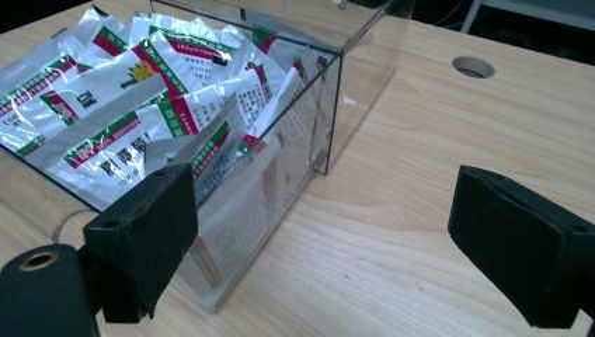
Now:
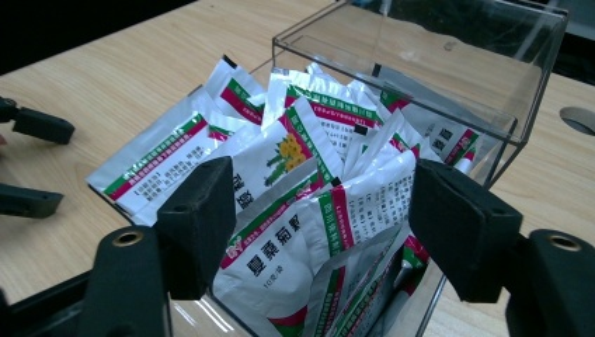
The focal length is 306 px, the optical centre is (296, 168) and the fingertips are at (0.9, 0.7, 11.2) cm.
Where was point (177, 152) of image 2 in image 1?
[47, 88]
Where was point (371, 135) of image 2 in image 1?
[229, 64]
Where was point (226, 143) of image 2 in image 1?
[85, 73]
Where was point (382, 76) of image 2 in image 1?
[249, 19]
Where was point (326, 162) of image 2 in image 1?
[189, 89]
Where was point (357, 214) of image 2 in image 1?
[205, 122]
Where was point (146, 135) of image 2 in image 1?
[10, 72]
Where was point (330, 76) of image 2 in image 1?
[198, 21]
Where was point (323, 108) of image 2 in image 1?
[186, 46]
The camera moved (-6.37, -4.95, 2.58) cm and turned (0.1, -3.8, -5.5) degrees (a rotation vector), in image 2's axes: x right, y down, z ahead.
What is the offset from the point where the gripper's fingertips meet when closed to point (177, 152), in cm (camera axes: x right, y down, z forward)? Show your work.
Same point in image 1: (47, 88)
Lens distortion: small
Without the rotation = (47, 88) rotated by (-0.1, 3.8, 5.5) degrees = (87, 71)
Parallax in x = 87 − 177 = -90 px
Pixels from centre = 87 − 296 = -209 px
Depth = (focal length × move right − pixels from centre × move ahead) ÷ parallax = (306 × (-6.37) − (-209) × 2.58) ÷ (-90) = (-1949.22 − (-539.22)) ÷ (-90) = -1410 ÷ (-90) = 15.7 cm
Right of the camera = (x − centre x) × depth ÷ focal length = (177 − 296) × 15.7 ÷ 306 = -6.1 cm
Down from the camera = (y − centre y) × depth ÷ focal length = (152 − 168) × 15.7 ÷ 306 = -0.8 cm
From the fingertips = (right, down, depth) − fingertips = (-6.1, -0.8, 15.7) − (0.9, 0.7, 11.2) = (-7.0, -1.5, 4.5) cm
If I closed now, would that point be between the fingertips? no
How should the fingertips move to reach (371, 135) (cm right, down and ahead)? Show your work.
Same point in image 1: (229, 64)
Lens distortion: small
Without the rotation = (229, 64) rotated by (-0.1, 3.8, 5.5) degrees = (260, 61)
Parallax in x = 260 − 371 = -111 px
Pixels from centre = 260 − 296 = -36 px
Depth = (focal length × move right − pixels from centre × move ahead) ÷ parallax = (306 × (-6.37) − (-36) × 2.58) ÷ (-111) = (-1949.22 − (-92.88)) ÷ (-111) = -1856.34 ÷ (-111) = 16.7 cm
Right of the camera = (x − centre x) × depth ÷ focal length = (371 − 296) × 16.7 ÷ 306 = 4.1 cm
Down from the camera = (y − centre y) × depth ÷ focal length = (135 − 168) × 16.7 ÷ 306 = -1.8 cm
From the fingertips = (right, down, depth) − fingertips = (4.1, -1.8, 16.7) − (0.9, 0.7, 11.2) = (3.2, -2.5, 5.5) cm
If I closed now, would that point be between the fingertips? no
